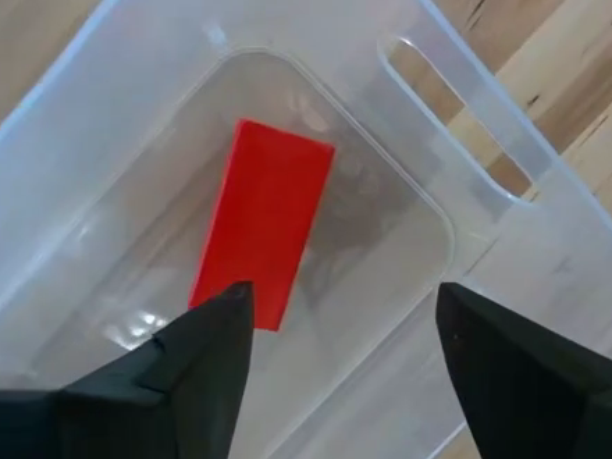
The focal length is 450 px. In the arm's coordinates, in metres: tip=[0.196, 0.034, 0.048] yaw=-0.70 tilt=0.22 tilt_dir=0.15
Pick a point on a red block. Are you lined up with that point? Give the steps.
Red block: at (264, 223)
Going straight down, the gripper lands at: (316, 246)
Gap right in the picture ≈ -0.020 m
Gap up in the picture ≈ 0.014 m
Picture right, in the arm's axes = (cos(yaw), sin(yaw)) = (cos(-0.70), sin(-0.70)) = (0.765, -0.644)
Picture up, in the arm's axes = (-sin(yaw), cos(yaw)) = (0.644, 0.765)
Move = gap right · picture right + gap up · picture up = -0.020 · (0.765, -0.644) + 0.014 · (0.644, 0.765) = (-0.006, 0.024) m
Goal = tip + move = (0.196, 0.034) + (-0.006, 0.024) = (0.190, 0.058) m
Distance to move = √((-0.006)² + 0.024²) = 0.025 m
Lined up (within 0.02 m)? 0.025 ≥ 0.02, so no
